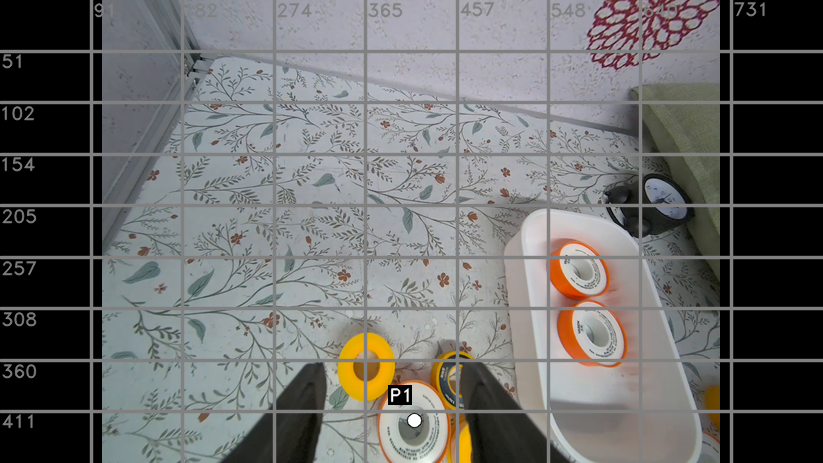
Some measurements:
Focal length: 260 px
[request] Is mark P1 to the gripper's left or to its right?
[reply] My answer: right.
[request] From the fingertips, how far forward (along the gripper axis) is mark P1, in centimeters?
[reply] Something like 9.4 centimetres.
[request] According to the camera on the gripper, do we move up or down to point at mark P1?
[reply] The answer is down.
